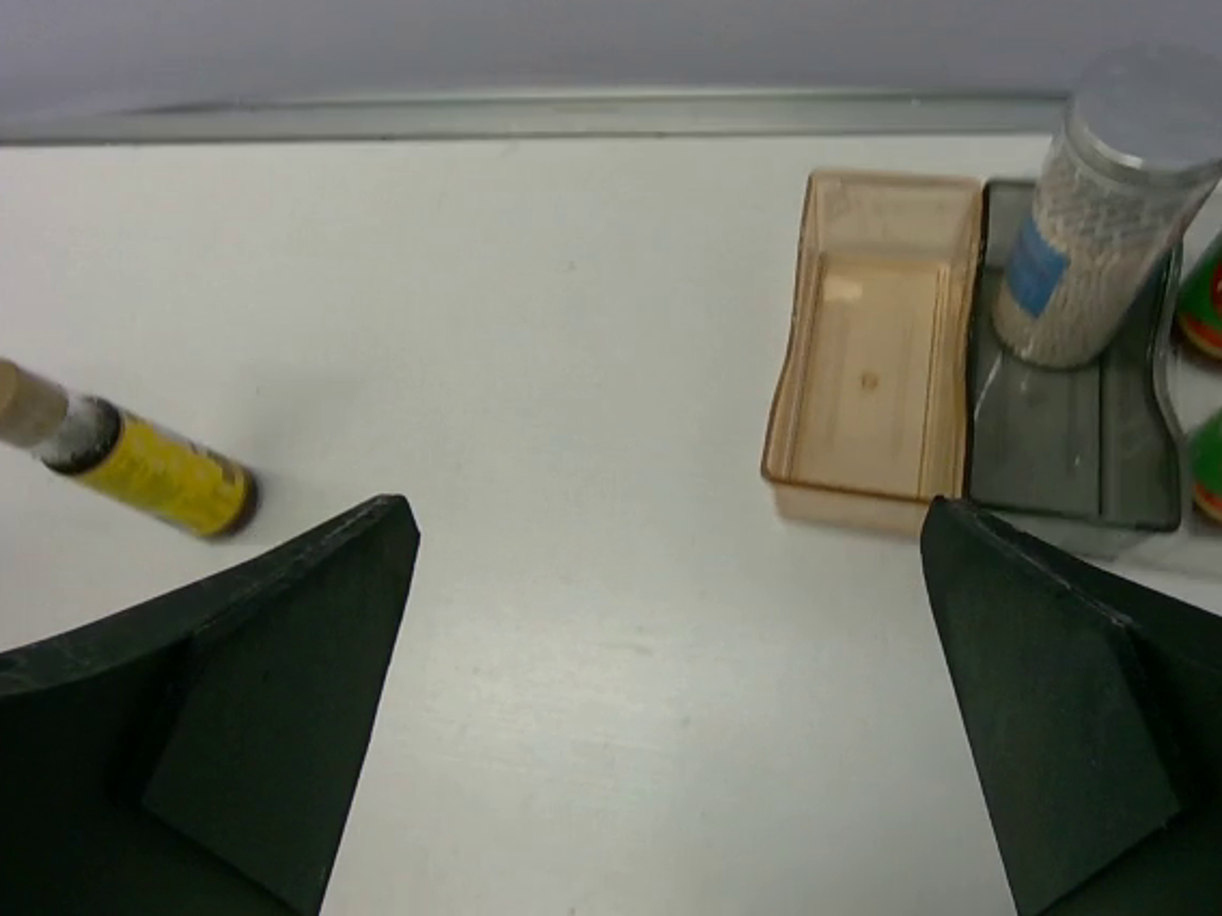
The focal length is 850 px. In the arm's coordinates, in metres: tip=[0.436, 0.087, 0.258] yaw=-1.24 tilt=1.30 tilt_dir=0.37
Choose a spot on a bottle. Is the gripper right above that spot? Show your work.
Bottle: pixel (89, 440)
Going straight down, the gripper lands at: (753, 684)
Offset right in the image ≈ -0.266 m
Offset up in the image ≈ 0.087 m
Image right, in the arm's axes = (cos(yaw), sin(yaw)) = (cos(-1.24), sin(-1.24)) = (0.325, -0.946)
Image up, in the arm's axes = (-sin(yaw), cos(yaw)) = (0.946, 0.325)
Move = offset right × image right + offset up × image up = -0.266 × (0.325, -0.946) + 0.087 × (0.946, 0.325) = (-0.004, 0.280) m
Target = tip + move = (0.436, 0.087) + (-0.004, 0.280) = (0.432, 0.367) m
Distance to move = √((-0.004)² + 0.280²) = 0.280 m
Lined up (within 0.02 m)? 0.280 ≥ 0.02, so no
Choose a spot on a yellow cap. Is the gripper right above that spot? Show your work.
Yellow cap: pixel (20, 404)
Going straight down, the gripper lands at: (753, 684)
Offset right in the image ≈ -0.267 m
Offset up in the image ≈ 0.088 m
Image right, in the arm's axes = (cos(yaw), sin(yaw)) = (cos(-1.24), sin(-1.24)) = (0.325, -0.946)
Image up, in the arm's axes = (-sin(yaw), cos(yaw)) = (0.946, 0.325)
Move = offset right × image right + offset up × image up = -0.267 × (0.325, -0.946) + 0.088 × (0.946, 0.325) = (-0.004, 0.281) m
Target = tip + move = (0.436, 0.087) + (-0.004, 0.281) = (0.432, 0.368) m
Distance to move = √((-0.004)² + 0.281²) = 0.281 m
Lined up (within 0.02 m)? 0.281 ≥ 0.02, so no
